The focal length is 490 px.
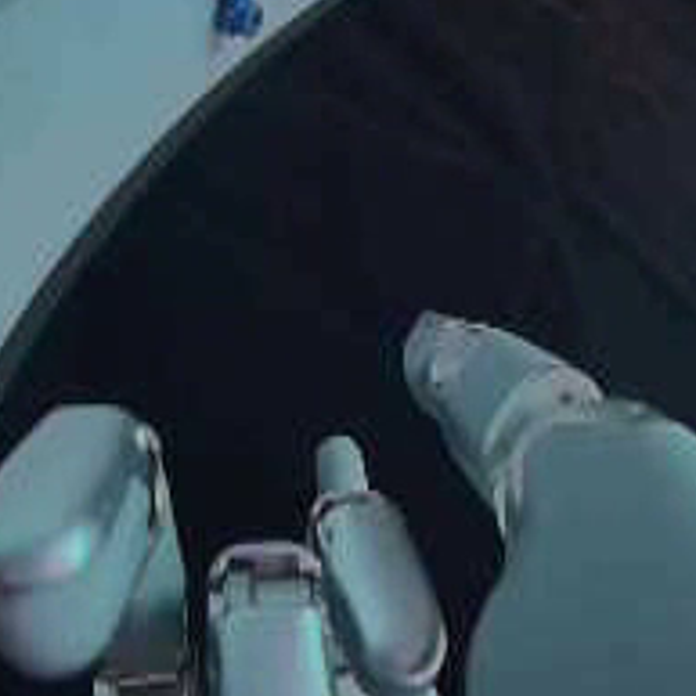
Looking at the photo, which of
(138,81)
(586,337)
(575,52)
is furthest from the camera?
(575,52)

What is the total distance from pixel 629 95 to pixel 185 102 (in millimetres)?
1290

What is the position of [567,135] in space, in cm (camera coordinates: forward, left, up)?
(98.6, -45.0, 39.8)

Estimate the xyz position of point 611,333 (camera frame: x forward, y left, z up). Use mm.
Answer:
(798, -466, 40)

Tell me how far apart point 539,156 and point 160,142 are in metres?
0.829

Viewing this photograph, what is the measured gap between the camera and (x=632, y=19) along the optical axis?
139.2 centimetres

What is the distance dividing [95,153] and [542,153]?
897mm

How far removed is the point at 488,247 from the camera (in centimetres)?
79.0

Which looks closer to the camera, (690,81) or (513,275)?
(513,275)

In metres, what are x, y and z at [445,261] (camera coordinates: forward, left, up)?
(0.758, -0.147, 0.111)

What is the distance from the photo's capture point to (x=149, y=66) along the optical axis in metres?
0.233

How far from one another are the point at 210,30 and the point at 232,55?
3.5cm

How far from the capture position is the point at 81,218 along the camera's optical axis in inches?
9.29

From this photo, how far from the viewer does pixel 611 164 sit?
99.6 cm

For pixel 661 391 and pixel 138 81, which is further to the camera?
pixel 661 391

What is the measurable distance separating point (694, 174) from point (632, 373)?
69.7 cm

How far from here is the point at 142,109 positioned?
0.245 m

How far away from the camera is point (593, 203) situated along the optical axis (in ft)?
3.011

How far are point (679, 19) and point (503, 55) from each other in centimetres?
124.7

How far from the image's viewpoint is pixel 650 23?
1447 millimetres

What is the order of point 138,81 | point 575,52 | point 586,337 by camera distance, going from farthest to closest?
point 575,52, point 586,337, point 138,81

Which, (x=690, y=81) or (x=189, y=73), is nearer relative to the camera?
(x=189, y=73)

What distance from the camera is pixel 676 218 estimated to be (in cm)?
100.2
